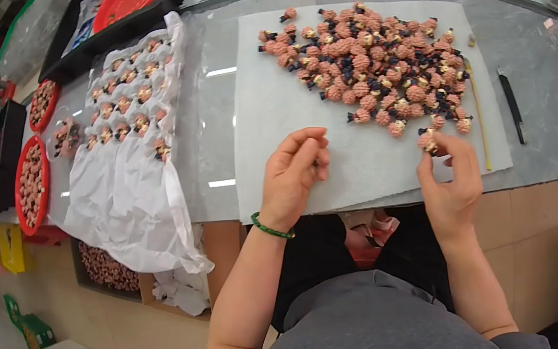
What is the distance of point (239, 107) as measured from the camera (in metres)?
0.373

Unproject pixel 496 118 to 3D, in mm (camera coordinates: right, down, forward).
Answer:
(319, -88, 288)

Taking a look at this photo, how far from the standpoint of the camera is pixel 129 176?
1.135 ft

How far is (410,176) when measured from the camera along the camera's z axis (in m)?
0.315

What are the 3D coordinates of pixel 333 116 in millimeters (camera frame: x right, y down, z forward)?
(72, -78, 345)

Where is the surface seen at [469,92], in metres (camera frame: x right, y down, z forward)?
(0.274, -0.126, 0.301)

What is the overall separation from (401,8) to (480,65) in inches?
6.55

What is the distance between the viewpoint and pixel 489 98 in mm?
293

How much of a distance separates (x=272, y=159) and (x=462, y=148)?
0.212 meters

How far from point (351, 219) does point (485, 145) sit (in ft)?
1.842

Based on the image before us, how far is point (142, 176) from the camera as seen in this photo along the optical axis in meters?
0.352

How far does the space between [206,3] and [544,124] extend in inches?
26.71

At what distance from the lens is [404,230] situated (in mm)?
531

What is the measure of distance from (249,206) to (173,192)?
0.105 m

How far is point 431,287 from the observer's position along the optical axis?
14.24 inches

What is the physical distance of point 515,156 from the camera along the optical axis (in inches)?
10.93

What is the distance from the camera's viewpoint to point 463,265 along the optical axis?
24.4 centimetres

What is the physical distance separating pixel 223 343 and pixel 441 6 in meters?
0.628
